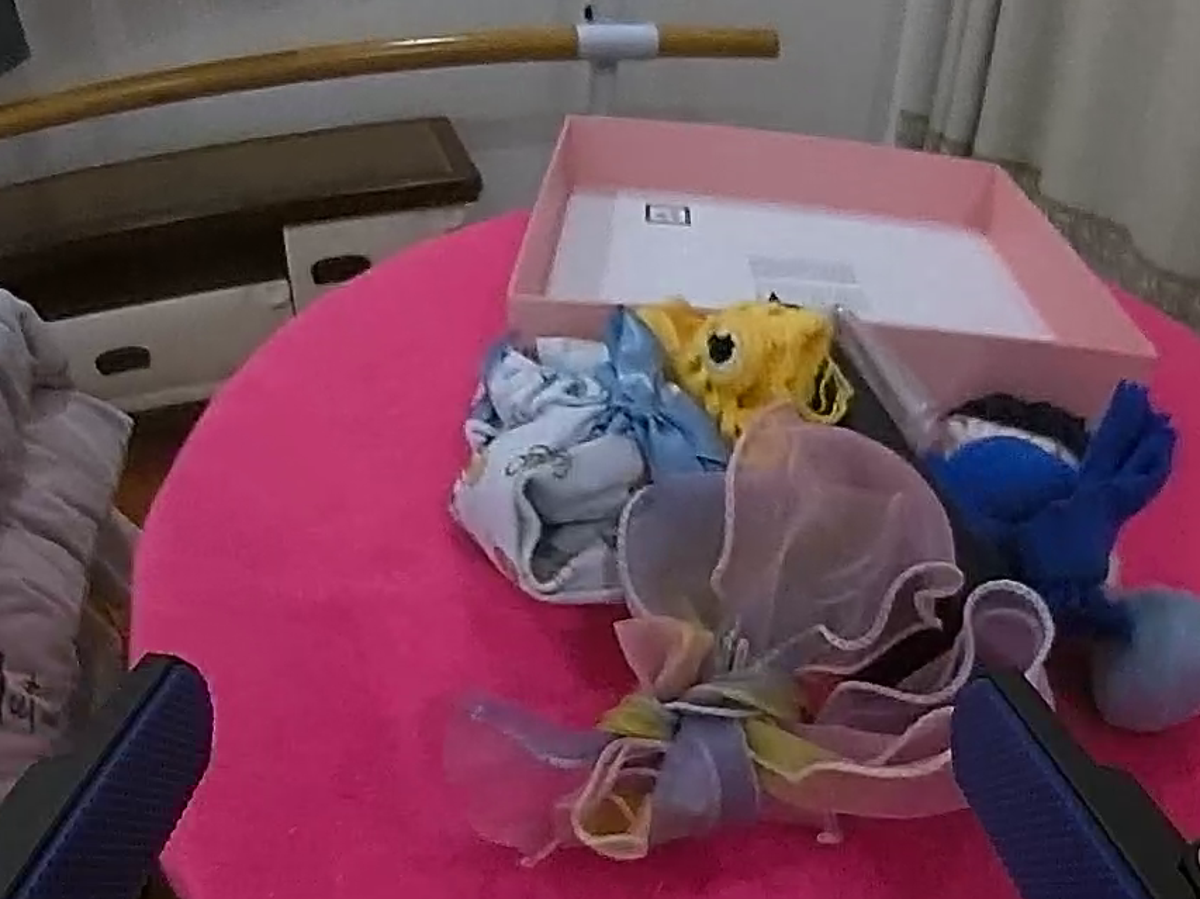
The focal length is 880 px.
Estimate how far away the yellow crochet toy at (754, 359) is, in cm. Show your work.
Actual size ≈ 5.2 cm
Edge pixels: (673, 378), (831, 343)
Size in the image = √((831 − 673)² + (378 − 343)²) = 162 px
Distance from the camera = focal length × actual size / size in the image = 880 × 5.2 / 162 = 28.2 cm
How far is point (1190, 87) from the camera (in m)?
1.02
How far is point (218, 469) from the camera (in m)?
0.34
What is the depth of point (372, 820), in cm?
22.0
